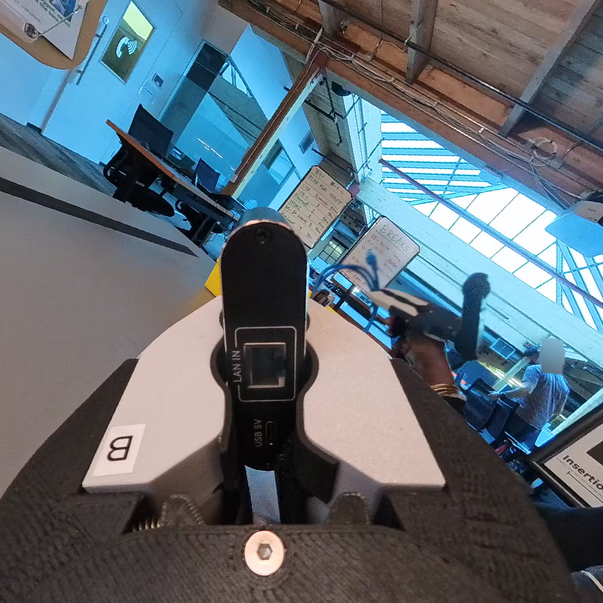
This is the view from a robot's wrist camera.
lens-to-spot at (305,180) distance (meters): 1.65
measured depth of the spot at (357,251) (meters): 1.62
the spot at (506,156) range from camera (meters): 4.06
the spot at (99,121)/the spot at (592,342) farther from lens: spot at (592,342)
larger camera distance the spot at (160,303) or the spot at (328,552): spot at (160,303)
